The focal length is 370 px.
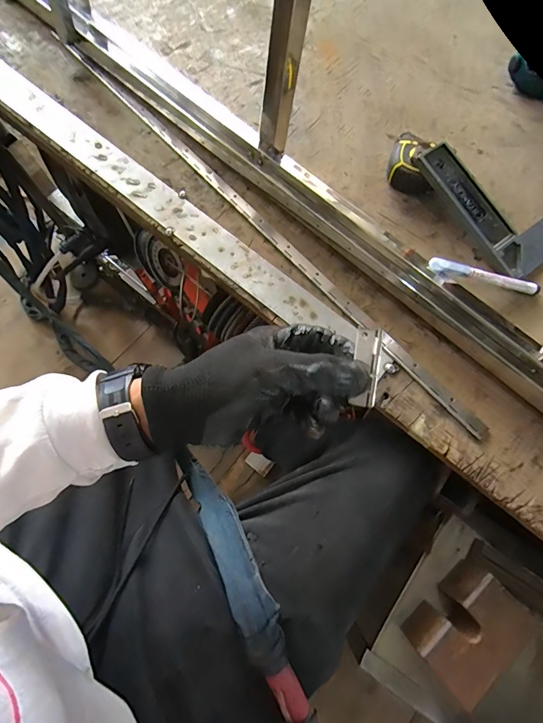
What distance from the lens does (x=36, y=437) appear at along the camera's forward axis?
0.753 feet

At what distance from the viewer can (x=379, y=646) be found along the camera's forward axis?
42.4cm

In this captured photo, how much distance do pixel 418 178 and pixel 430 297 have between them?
0.518ft

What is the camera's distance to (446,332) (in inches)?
16.58

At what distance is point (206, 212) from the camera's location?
468mm

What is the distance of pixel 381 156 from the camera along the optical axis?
50.2cm

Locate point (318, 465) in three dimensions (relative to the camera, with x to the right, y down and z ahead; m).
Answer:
(0.053, 0.115, 0.415)

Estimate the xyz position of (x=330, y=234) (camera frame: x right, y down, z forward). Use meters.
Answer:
(0.075, -0.162, 0.472)

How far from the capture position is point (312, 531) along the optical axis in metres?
0.367

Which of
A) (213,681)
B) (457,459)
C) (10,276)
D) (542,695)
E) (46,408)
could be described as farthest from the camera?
(10,276)

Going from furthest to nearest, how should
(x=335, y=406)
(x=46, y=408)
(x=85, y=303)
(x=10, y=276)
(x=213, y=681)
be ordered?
(x=85, y=303)
(x=10, y=276)
(x=213, y=681)
(x=335, y=406)
(x=46, y=408)

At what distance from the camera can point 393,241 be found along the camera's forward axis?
45.3 centimetres

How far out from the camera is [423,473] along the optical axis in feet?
1.267

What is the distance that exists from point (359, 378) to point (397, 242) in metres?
0.278

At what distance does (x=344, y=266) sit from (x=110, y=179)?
0.323 meters

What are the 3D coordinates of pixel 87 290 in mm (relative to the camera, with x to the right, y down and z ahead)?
(-598, -233, 1218)

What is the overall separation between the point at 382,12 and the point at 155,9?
1.235 feet

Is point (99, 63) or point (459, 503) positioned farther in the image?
point (99, 63)

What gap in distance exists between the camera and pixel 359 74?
557mm

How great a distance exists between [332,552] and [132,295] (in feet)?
3.621

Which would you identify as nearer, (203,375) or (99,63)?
(203,375)

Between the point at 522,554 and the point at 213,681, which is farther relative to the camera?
the point at 522,554

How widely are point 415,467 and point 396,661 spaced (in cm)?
22.9
